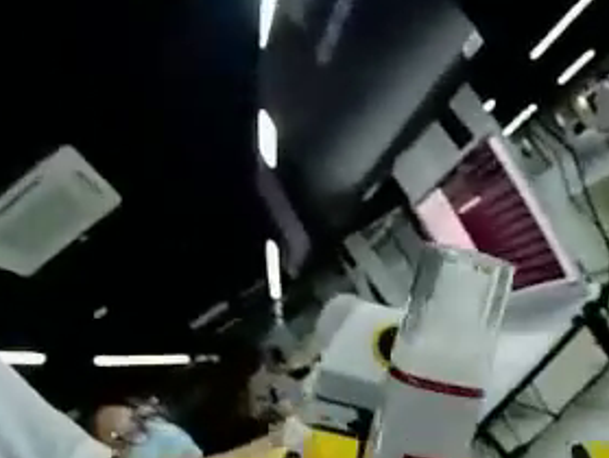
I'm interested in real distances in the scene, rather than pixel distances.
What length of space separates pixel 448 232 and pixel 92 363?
5.686 metres

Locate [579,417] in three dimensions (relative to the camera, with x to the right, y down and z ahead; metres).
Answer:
(0.343, 0.249, 0.482)

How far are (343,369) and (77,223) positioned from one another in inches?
120.19

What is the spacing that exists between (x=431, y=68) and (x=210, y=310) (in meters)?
4.843

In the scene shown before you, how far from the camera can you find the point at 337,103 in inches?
28.33

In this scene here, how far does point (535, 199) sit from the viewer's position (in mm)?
515

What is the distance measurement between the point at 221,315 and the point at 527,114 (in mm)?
4304

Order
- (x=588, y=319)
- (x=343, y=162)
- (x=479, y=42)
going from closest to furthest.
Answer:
(x=479, y=42), (x=588, y=319), (x=343, y=162)

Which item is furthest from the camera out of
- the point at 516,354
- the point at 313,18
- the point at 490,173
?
the point at 313,18

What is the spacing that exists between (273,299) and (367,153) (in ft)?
14.063

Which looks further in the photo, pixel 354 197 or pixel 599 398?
pixel 354 197

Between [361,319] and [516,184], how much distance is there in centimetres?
36.8

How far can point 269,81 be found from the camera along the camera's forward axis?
3.060 ft

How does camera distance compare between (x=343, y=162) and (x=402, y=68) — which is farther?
(x=343, y=162)

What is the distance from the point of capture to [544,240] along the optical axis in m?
0.527

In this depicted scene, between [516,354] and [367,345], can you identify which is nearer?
[367,345]

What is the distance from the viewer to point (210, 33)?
2.429 meters

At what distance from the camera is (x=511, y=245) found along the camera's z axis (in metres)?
0.603

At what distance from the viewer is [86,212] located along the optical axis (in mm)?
2850

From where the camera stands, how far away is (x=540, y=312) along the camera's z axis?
22.02 inches

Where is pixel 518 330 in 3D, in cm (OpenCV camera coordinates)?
(28.9, 14.1, 57.3)

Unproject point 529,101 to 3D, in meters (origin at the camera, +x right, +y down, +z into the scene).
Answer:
(2.667, -1.620, 5.023)

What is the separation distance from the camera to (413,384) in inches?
4.72
